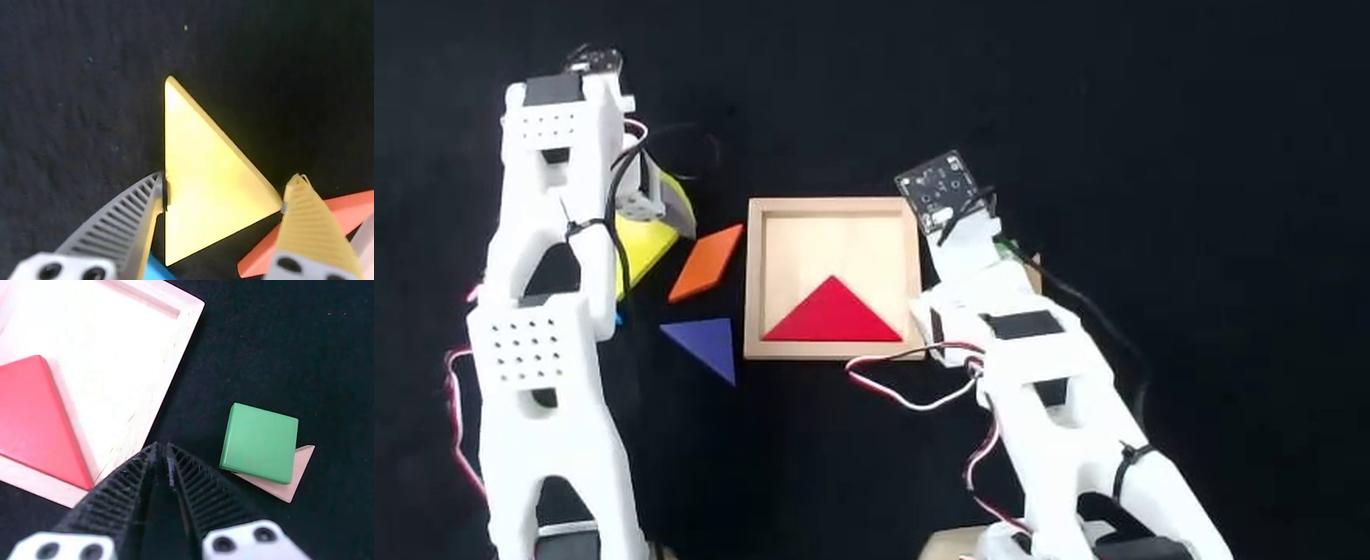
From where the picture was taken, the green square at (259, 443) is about 133 millimetres away.
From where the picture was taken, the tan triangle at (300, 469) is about 142 millimetres away.
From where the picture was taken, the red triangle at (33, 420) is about 127 millimetres away.
